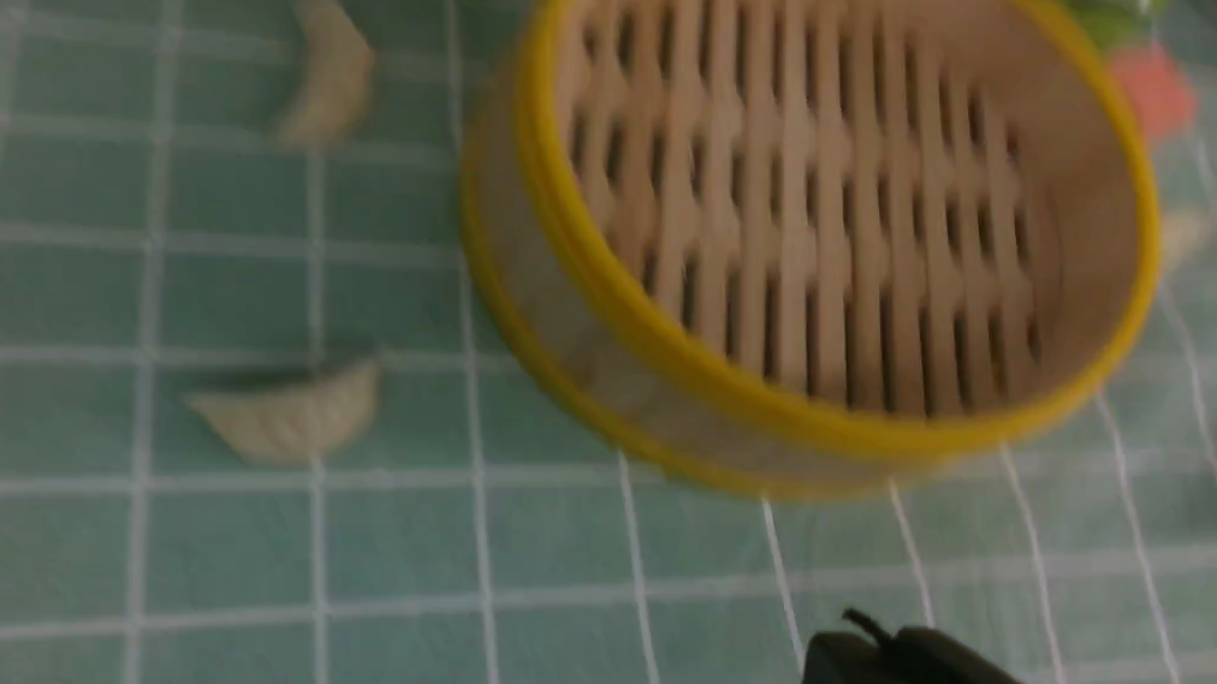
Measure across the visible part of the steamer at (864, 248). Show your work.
Physical span ≈ 23.2 cm
Edges: (464, 248), (1162, 248)
Apparent span = 1162 - 464 = 698 px
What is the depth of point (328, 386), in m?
0.334
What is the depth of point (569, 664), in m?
0.324
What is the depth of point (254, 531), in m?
0.311
